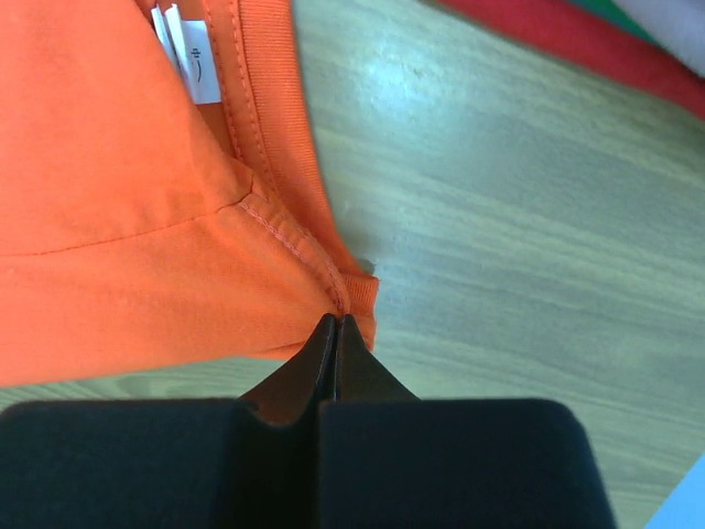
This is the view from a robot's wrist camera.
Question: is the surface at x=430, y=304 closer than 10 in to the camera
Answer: Yes

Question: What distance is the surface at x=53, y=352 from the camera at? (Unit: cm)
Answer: Around 17.7 cm

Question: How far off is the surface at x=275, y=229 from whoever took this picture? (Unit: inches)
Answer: Around 6.1 in

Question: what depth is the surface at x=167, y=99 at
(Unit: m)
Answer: Around 0.144 m

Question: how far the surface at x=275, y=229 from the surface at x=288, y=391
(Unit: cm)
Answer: Around 8.2 cm

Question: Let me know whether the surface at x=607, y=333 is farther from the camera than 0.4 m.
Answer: No

